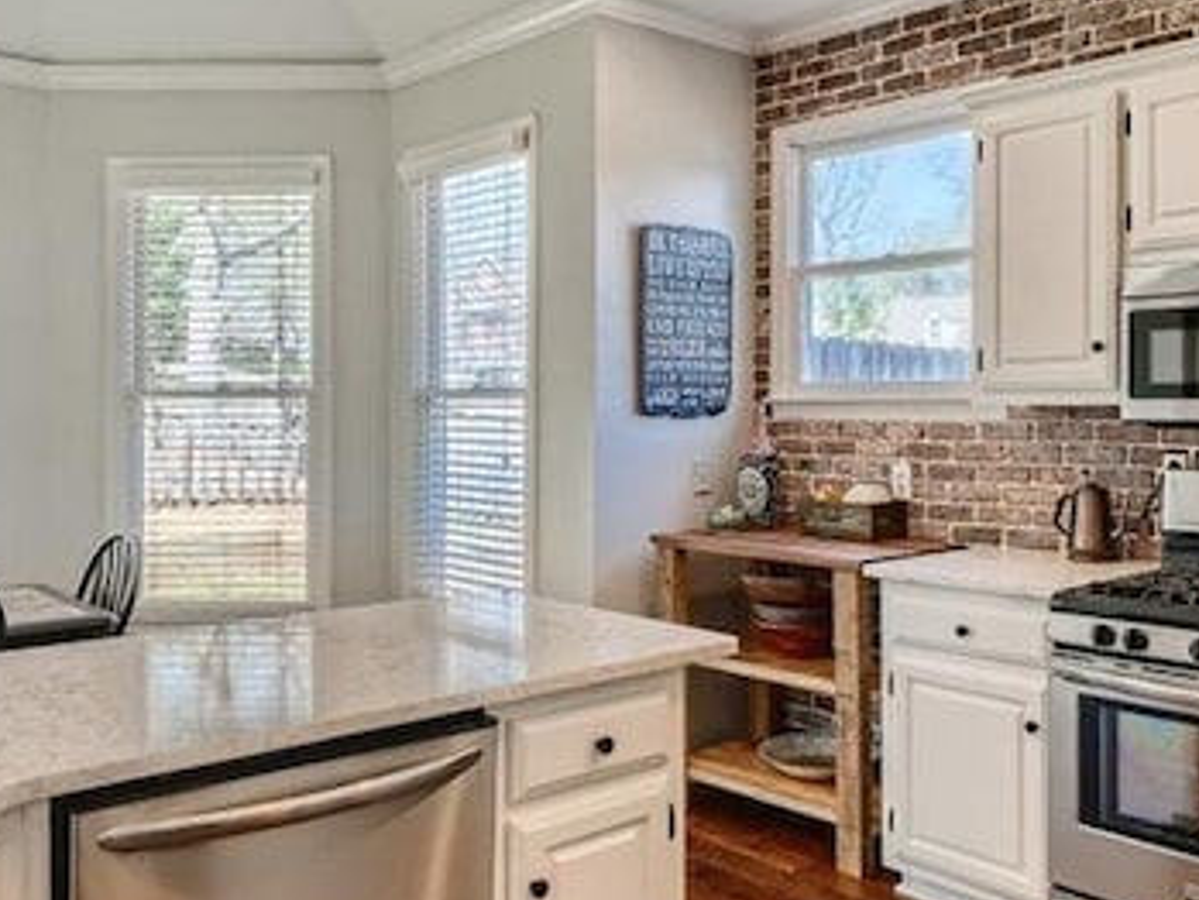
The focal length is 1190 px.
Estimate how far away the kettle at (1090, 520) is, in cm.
339.8
